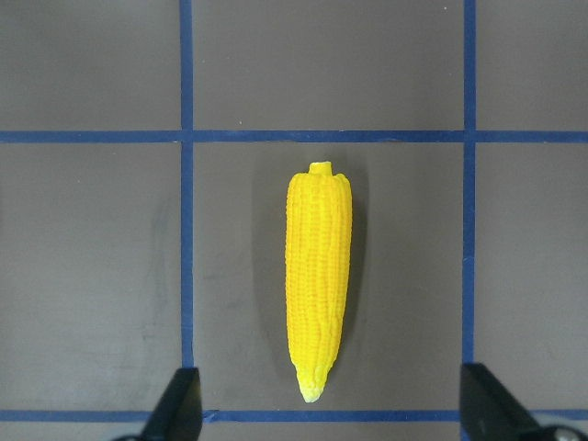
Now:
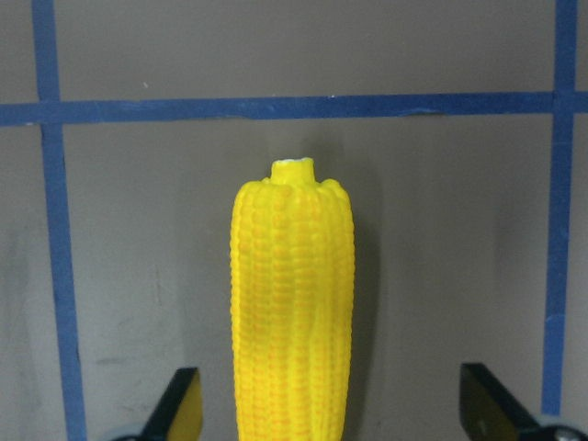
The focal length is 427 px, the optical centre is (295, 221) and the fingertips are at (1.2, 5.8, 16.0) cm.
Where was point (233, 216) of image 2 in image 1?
[290, 190]
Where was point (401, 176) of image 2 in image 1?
[379, 174]
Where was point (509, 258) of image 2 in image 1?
[440, 223]
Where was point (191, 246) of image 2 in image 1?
[261, 211]
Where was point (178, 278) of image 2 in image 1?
[252, 230]
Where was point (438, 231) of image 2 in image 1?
[399, 205]
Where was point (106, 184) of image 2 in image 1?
[214, 176]
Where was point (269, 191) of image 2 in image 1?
[309, 177]
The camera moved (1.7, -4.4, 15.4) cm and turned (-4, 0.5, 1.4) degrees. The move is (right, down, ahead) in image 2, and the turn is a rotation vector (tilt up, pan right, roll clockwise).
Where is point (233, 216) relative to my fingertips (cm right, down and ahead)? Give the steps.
In image 1: (290, 190)
Lens distortion: small
Without the rotation = (290, 190) rotated by (4, -0.5, -1.4) degrees = (285, 160)
Disparity in y = 160 - 216 = -56 px
Pixels from centre = 160 - 221 = -61 px
Depth = (focal length * move down - pixels from centre * move ahead) / disparity = (427 * (-4.4) - (-61) * 15.4) / (-56) = (-1878.8 - (-939.4)) / (-56) = -939.4 / (-56) = 16.8 cm
Right of the camera = (x - centre x) * depth / focal length = (233 - 295) * 16.8 / 427 = -2.4 cm
Down from the camera = (y - centre y) * depth / focal length = (216 - 221) * 16.8 / 427 = -0.2 cm
From the fingertips = (right, down, depth) - fingertips = (-2.4, -0.2, 16.8) - (1.2, 5.8, 16.0) = (-3.6, -6.0, 0.8) cm
Would the fingertips close on that exact spot? no
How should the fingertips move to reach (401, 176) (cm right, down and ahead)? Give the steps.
In image 1: (379, 174)
Lens distortion: small
Without the rotation = (379, 174) rotated by (4, -0.5, -1.4) degrees = (374, 142)
Disparity in y = 142 - 176 = -34 px
Pixels from centre = 142 - 221 = -79 px
Depth = (focal length * move down - pixels from centre * move ahead) / disparity = (427 * (-4.4) - (-79) * 15.4) / (-34) = (-1878.8 - (-1216.6)) / (-34) = -662.2 / (-34) = 19.5 cm
Right of the camera = (x - centre x) * depth / focal length = (401 - 295) * 19.5 / 427 = 4.8 cm
Down from the camera = (y - centre y) * depth / focal length = (176 - 221) * 19.5 / 427 = -2.1 cm
From the fingertips = (right, down, depth) - fingertips = (4.8, -2.1, 19.5) - (1.2, 5.8, 16.0) = (3.6, -7.9, 3.5) cm
Would the fingertips close on that exact spot? no
